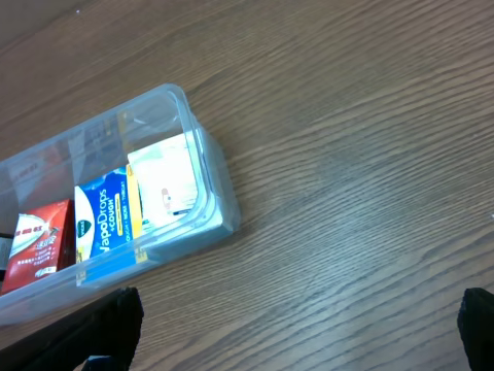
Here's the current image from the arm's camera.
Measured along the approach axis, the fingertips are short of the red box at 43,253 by 21 centimetres.
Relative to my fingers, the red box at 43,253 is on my left.
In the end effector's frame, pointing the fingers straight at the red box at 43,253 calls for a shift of 26 centimetres left and 14 centimetres down.
